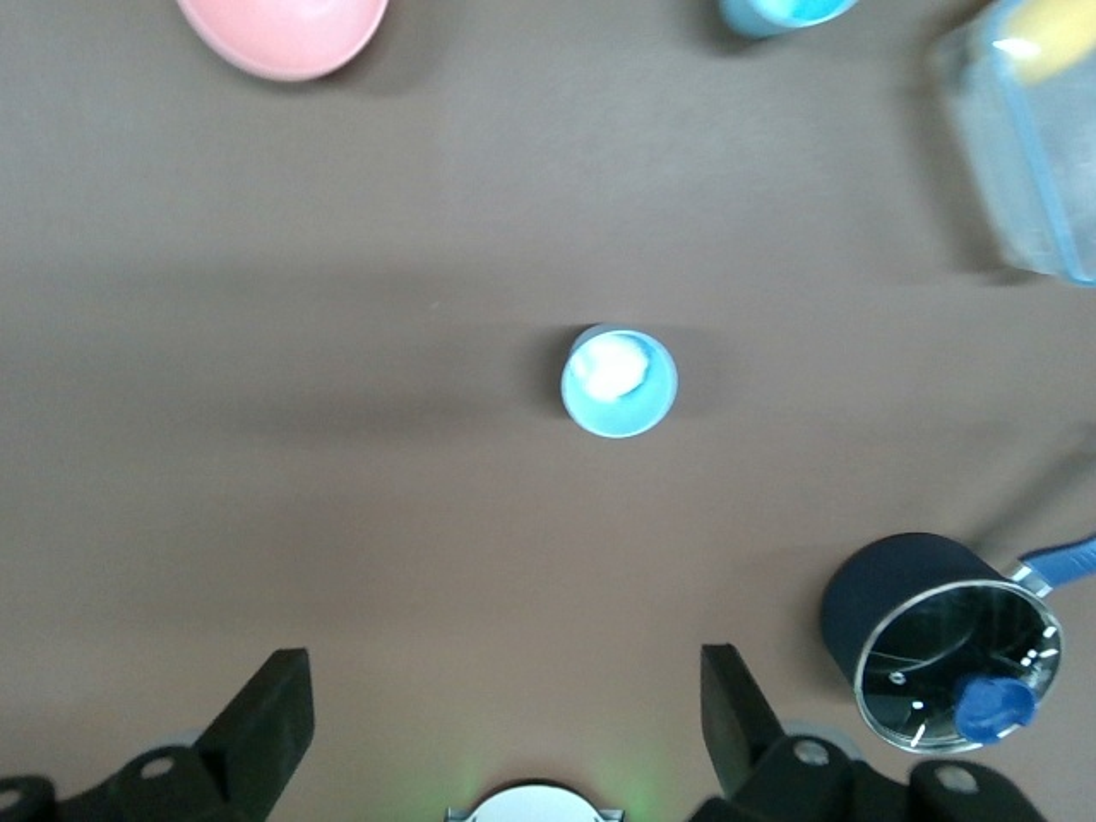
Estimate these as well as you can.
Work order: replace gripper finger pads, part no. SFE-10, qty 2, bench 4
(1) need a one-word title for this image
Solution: Kitchenware
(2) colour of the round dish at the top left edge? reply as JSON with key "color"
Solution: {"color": "pink"}
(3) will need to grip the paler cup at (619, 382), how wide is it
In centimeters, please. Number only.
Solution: 8.5
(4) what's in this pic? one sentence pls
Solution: A wrist camera looks down at a grey-brown surface with light blue cups, a pink dish, a clear container with a blue rim and a dark pot with a glass lid, with black gripper fingers at the bottom.
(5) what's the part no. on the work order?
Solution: SFE-10
